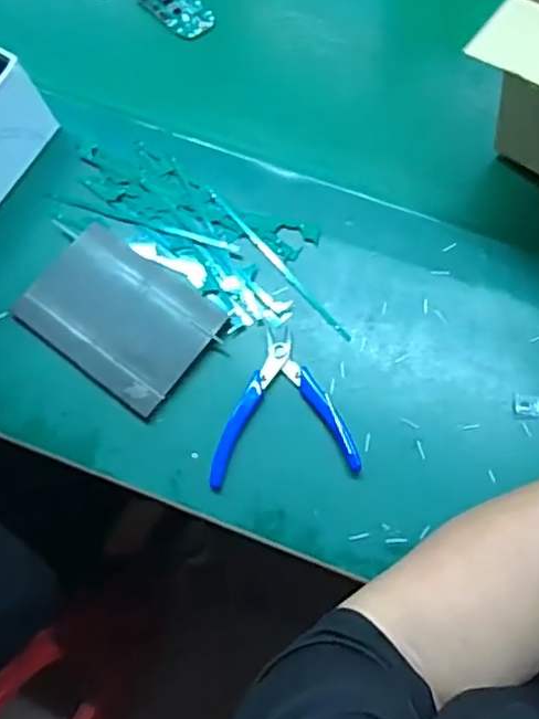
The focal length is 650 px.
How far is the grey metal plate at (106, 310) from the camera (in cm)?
52.7
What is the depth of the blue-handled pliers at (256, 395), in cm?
50.3
